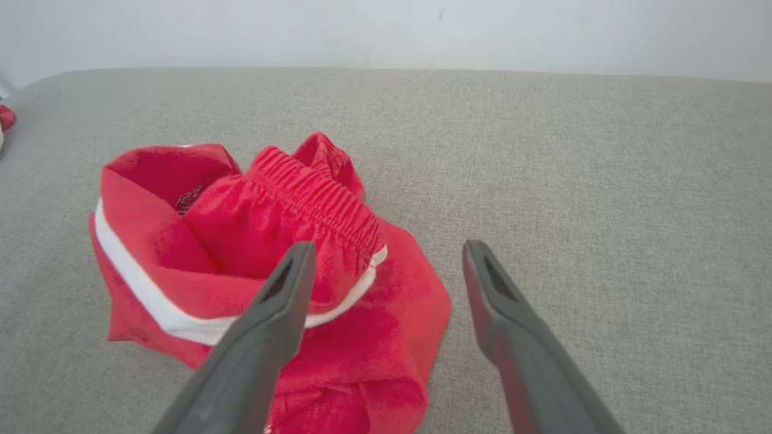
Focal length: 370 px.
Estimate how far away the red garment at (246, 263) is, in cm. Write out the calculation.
True size ≈ 18.1 cm
Edge pixels: (130, 152), (416, 426)
Size in the image = √((416 - 130)² + (426 - 152)²) = 396 px
Depth = focal length × true size / size in the image = 370 × 18.1 / 396 = 16.9 cm
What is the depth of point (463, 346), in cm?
19.2
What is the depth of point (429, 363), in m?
0.173
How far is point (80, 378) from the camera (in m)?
0.209
